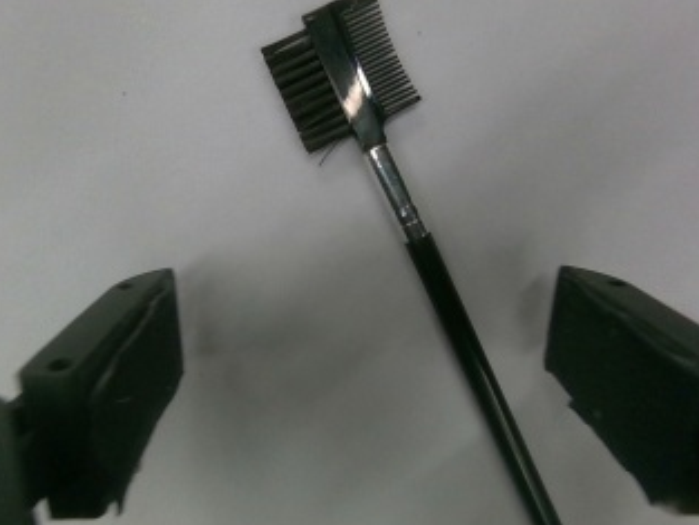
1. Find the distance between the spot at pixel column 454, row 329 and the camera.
10.5 cm
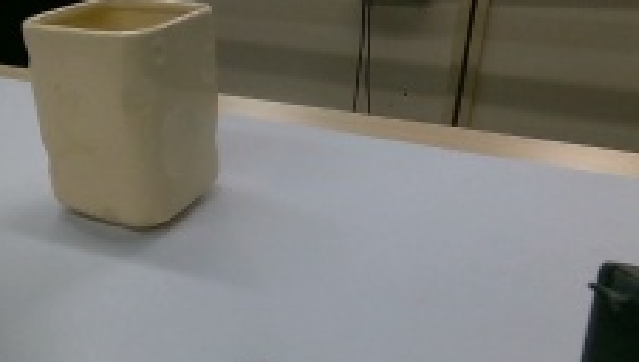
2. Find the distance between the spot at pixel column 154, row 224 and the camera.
32.6 cm
